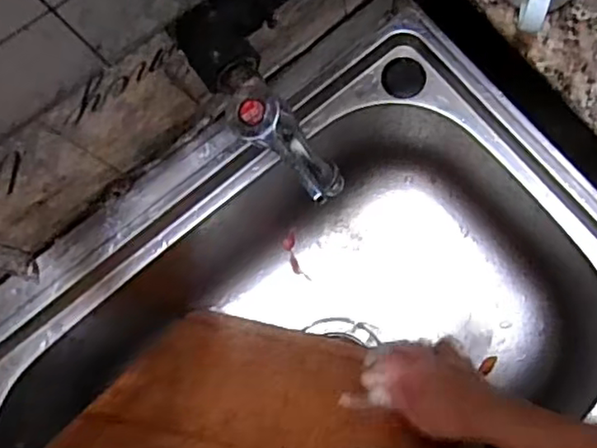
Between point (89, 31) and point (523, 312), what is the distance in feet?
1.526

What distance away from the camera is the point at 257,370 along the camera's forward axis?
0.571 metres

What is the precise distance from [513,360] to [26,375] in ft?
1.404

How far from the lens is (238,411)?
509mm

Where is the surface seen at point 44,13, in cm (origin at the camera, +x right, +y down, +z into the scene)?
(-12.3, -10.5, 32.6)

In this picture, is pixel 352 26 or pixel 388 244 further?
pixel 388 244

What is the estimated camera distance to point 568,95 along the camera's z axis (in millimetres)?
468

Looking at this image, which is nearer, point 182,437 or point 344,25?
point 182,437

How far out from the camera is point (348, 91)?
1.697ft

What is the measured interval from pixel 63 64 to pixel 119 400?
0.838 ft

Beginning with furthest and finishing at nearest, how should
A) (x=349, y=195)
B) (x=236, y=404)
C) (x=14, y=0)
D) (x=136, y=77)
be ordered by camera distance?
(x=349, y=195) > (x=236, y=404) > (x=136, y=77) > (x=14, y=0)

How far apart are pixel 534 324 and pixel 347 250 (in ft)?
0.684

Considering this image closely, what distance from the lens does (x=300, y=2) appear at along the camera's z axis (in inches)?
18.00

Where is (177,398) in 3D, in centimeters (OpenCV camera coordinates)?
(-8.8, 13.2, 51.0)

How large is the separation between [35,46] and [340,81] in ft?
0.799

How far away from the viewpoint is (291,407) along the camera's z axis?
523 millimetres

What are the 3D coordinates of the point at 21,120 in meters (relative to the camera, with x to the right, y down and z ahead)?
(-0.153, -0.060, 0.381)

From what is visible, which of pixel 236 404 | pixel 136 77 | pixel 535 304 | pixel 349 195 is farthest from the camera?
pixel 349 195

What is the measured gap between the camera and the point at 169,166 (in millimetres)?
523

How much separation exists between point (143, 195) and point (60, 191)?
0.063 m

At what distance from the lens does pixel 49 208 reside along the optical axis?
1.609 ft

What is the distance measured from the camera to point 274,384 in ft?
1.810

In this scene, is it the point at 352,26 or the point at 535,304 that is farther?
the point at 535,304
